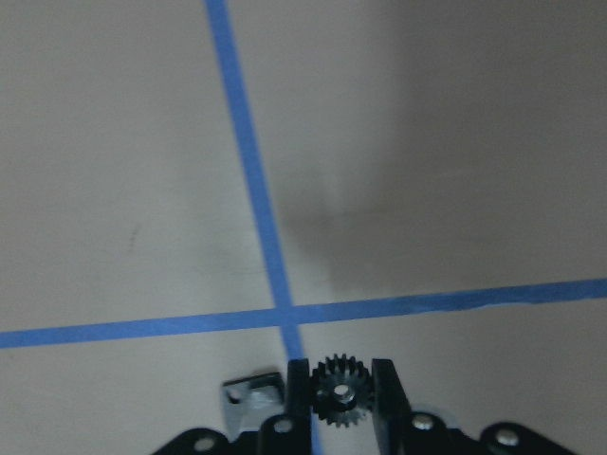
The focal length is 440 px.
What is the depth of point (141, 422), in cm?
25.1
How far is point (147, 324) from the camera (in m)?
0.237
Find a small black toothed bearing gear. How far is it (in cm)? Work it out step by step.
Pixel: (342, 384)
Opposite edges: (340, 357), (343, 424)
Apparent size = sqrt((343 - 340)**2 + (424 - 357)**2) = 67 px
True size ~ 2.2 cm
Distance from the camera = focal length * true size / apparent size = 440 * 2.2 / 67 = 14.4 cm
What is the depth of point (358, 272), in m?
0.220
